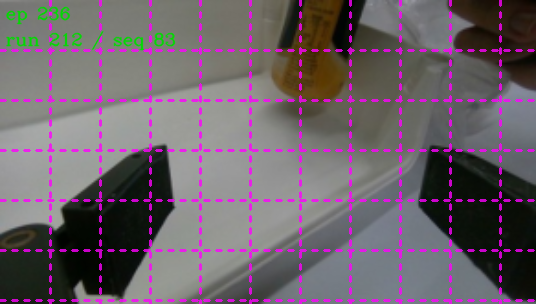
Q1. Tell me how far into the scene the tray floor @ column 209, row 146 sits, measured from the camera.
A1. Around 21.2 cm.

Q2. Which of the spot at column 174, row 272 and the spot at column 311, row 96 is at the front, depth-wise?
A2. The spot at column 174, row 272.

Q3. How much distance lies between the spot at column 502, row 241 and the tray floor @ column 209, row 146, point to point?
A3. Around 18.0 cm.

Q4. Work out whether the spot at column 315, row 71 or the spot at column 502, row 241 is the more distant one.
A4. The spot at column 315, row 71.

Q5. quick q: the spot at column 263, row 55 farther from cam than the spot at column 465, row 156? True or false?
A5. True.

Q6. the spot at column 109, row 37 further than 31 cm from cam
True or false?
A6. False.

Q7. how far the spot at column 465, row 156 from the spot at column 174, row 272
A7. Around 13.7 cm.

